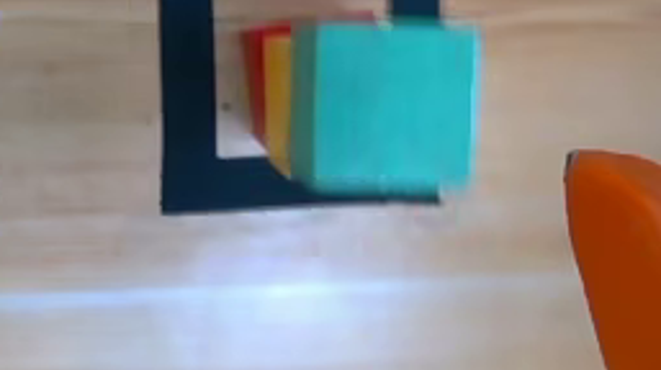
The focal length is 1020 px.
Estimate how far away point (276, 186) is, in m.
0.366
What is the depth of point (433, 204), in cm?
37.1
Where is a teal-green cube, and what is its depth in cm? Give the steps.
Position in the image: (389, 93)
Edges: (385, 24), (385, 193)
Span in the image = 193 - 24 = 169 px
True span ≈ 4.1 cm
Distance = focal length × true span / span in the image = 1020 × 4.1 / 169 = 24.7 cm
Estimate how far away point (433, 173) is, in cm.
24.7
